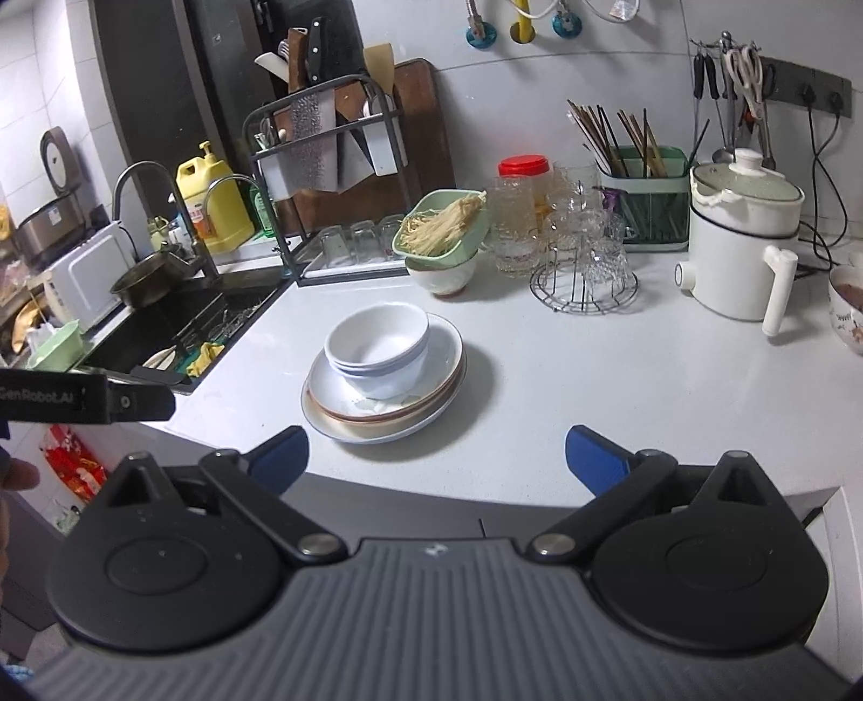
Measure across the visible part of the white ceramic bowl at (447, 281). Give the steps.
Real size ~ 9.2 cm
Opposite edges: (412, 278), (473, 274)
Apparent size = sqrt((473 - 412)**2 + (278 - 274)**2) = 61 px
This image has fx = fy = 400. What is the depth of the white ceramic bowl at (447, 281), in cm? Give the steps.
Distance = focal length * real size / apparent size = 400 * 9.2 / 61 = 60.3 cm
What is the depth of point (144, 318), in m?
1.031
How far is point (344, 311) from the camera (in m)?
0.666
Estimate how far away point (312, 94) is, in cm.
55.2
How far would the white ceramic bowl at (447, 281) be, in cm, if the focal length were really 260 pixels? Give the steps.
Distance = focal length * real size / apparent size = 260 * 9.2 / 61 = 39.2 cm
